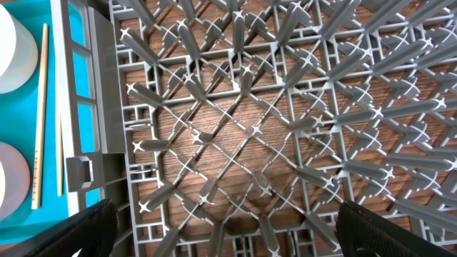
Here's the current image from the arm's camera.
Q1. Tell me the gap between the fingertips and the wooden chopstick near (43, 61). In inches, please. No need to be exact. Number only.
A1. 13

Q2. Check the distance from my fingertips to the white cup near (18, 45). In inches, please. No need to be exact. Number only.
A2. 13

